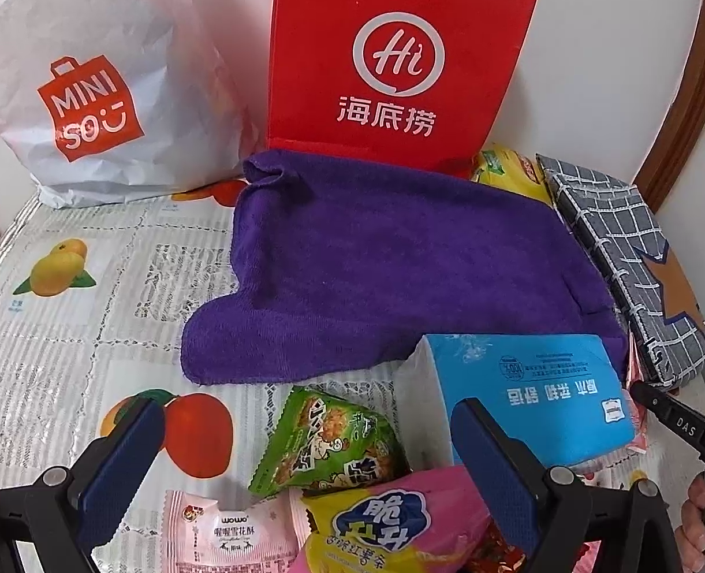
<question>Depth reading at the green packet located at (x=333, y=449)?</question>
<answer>around 15.1 centimeters</answer>
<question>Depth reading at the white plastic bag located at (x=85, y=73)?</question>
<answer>around 18.2 centimeters</answer>
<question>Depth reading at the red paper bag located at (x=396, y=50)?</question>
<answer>around 26.3 centimeters</answer>
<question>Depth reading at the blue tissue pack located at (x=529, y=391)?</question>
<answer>around 17.0 centimeters</answer>
